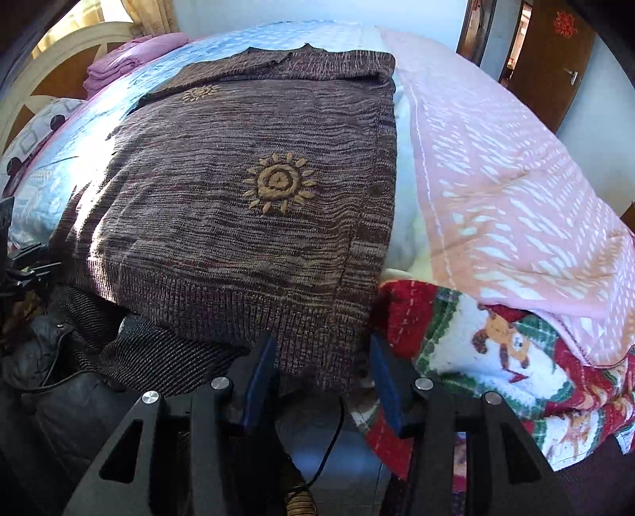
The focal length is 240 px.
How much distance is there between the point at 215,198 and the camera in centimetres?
16.6

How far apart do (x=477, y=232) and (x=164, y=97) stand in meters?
0.45

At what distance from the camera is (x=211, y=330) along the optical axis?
5.72 inches

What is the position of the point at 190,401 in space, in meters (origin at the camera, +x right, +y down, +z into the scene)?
(-0.045, 0.044, 0.067)

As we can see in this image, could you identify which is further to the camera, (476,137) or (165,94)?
(165,94)

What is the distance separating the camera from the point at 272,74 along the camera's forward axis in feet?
0.82

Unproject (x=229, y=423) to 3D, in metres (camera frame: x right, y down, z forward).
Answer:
(-0.027, 0.046, 0.060)

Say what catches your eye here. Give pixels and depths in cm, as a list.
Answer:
- red cartoon blanket [495, 357]: 7.9 cm
- pink quilt [495, 166]: 18.1 cm

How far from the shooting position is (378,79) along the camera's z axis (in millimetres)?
218

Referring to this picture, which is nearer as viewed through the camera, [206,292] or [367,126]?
[206,292]

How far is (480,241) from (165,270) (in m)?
0.21

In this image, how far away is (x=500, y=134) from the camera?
0.20m

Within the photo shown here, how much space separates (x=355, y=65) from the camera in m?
0.26

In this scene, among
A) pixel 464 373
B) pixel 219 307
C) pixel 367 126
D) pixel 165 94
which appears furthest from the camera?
pixel 165 94

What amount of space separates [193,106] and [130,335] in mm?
261

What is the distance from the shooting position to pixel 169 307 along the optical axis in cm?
14.7

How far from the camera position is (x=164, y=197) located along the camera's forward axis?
0.557ft

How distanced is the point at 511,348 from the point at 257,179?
189mm
